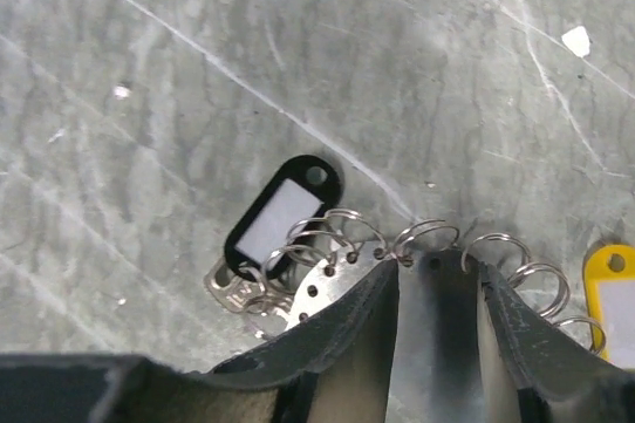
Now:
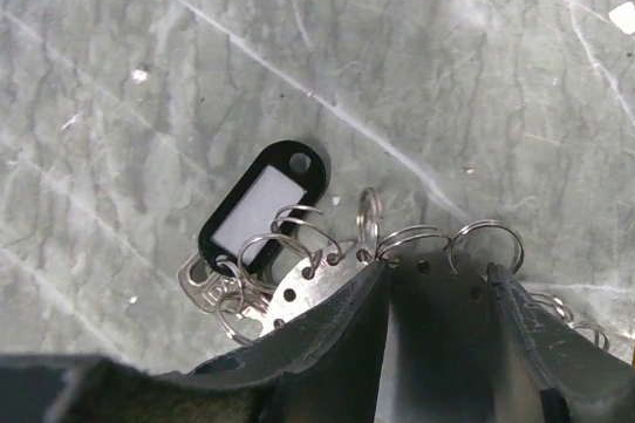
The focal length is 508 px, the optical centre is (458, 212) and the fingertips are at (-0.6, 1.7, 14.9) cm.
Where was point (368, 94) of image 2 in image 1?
[337, 112]
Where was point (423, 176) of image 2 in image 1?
[387, 189]
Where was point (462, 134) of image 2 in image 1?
[424, 150]
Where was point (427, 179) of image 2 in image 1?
[391, 192]
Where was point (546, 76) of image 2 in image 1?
[502, 96]
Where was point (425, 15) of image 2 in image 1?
[390, 37]
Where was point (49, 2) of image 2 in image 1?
[33, 20]
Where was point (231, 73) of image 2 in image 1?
[208, 90]
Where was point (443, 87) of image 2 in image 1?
[407, 106]
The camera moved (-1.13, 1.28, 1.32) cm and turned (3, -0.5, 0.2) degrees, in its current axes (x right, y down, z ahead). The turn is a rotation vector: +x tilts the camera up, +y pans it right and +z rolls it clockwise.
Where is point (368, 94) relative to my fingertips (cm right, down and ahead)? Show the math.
Match in image 1: (337, 112)
Lens distortion: small
With the camera's turn undone = (337, 112) rotated by (-3, 0.5, -0.2) degrees = (342, 140)
Disparity in y = 140 - 94 = 46 px
Pixels from centre = 140 - 212 = -72 px
Depth = (focal length × move down - pixels from centre × move ahead) / disparity = (508 × 1.28 - (-72) × 1.32) / 46 = (650.24 - (-95.04)) / 46 = 745.28 / 46 = 16.2 cm
Right of the camera = (x - centre x) × depth / focal length = (368 - 458) × 16.2 / 508 = -2.9 cm
Down from the camera = (y - centre y) × depth / focal length = (94 - 212) × 16.2 / 508 = -3.8 cm
Offset = (right, down, depth) - fingertips = (-2.9, -3.8, 16.2) - (-0.6, 1.7, 14.9) = (-2.3, -5.5, 1.3) cm
Between the fingers? no
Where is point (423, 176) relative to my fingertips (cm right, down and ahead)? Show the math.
Match in image 1: (387, 189)
Lens distortion: small
With the camera's turn undone = (387, 189) rotated by (-3, 0.5, -0.2) degrees = (392, 216)
Disparity in y = 216 - 176 = 40 px
Pixels from centre = 216 - 212 = 4 px
Depth = (focal length × move down - pixels from centre × move ahead) / disparity = (508 × 1.28 - 4 × 1.32) / 40 = (650.24 - 5.28) / 40 = 644.96 / 40 = 16.1 cm
Right of the camera = (x - centre x) × depth / focal length = (423 - 458) × 16.1 / 508 = -1.1 cm
Down from the camera = (y - centre y) × depth / focal length = (176 - 212) × 16.1 / 508 = -1.1 cm
Offset = (right, down, depth) - fingertips = (-1.1, -1.1, 16.1) - (-0.6, 1.7, 14.9) = (-0.5, -2.8, 1.2) cm
Between the fingers? no
